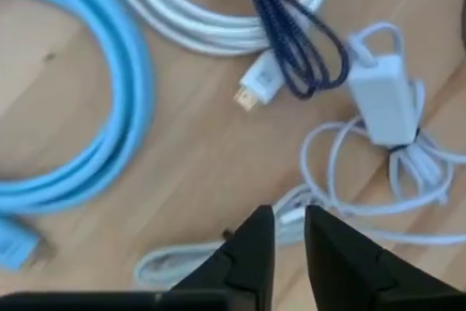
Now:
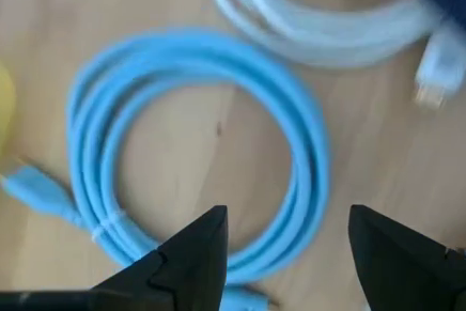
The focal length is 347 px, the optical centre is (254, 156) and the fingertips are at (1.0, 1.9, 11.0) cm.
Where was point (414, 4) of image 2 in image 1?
[255, 24]
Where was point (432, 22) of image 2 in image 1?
[265, 45]
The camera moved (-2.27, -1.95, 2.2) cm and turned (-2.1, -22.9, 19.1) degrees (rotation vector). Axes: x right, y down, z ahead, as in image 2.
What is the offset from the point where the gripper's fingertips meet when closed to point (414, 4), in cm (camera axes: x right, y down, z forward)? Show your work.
In image 1: (255, 24)
Lens distortion: small
Corrected for the turn = (255, 24) rotated by (2.1, 22.9, -19.1) degrees = (349, -16)
Shift in x = 349 - 414 = -65 px
Pixels from centre = 349 - 254 = 95 px
Depth = (focal length * move right - pixels from centre * move ahead) / shift = (347 * (-2.27) - 95 * 2.2) / (-65) = (-787.69 - 209) / (-65) = -996.69 / (-65) = 15.3 cm
Right of the camera = (x - centre x) * depth / focal length = (414 - 254) * 15.3 / 347 = 7.1 cm
Down from the camera = (y - centre y) * depth / focal length = (4 - 156) * 15.3 / 347 = -6.7 cm
From the fingertips = (right, down, depth) - fingertips = (7.1, -6.7, 15.3) - (1.0, 1.9, 11.0) = (6.1, -8.6, 4.3) cm
If I closed now, would that point be between the fingertips? no
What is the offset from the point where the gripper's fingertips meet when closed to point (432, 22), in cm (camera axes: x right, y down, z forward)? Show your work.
In image 1: (265, 45)
Lens distortion: small
Corrected for the turn = (265, 45) rotated by (2.1, 22.9, -19.1) degrees = (367, 0)
Shift in x = 367 - 432 = -65 px
Pixels from centre = 367 - 254 = 113 px
Depth = (focal length * move right - pixels from centre * move ahead) / shift = (347 * (-2.27) - 113 * 2.2) / (-65) = (-787.69 - 248.6) / (-65) = -1036.29 / (-65) = 15.9 cm
Right of the camera = (x - centre x) * depth / focal length = (432 - 254) * 15.9 / 347 = 8.2 cm
Down from the camera = (y - centre y) * depth / focal length = (22 - 156) * 15.9 / 347 = -6.1 cm
From the fingertips = (right, down, depth) - fingertips = (8.2, -6.1, 15.9) - (1.0, 1.9, 11.0) = (7.2, -8.0, 4.9) cm
If I closed now, would that point be between the fingertips? no
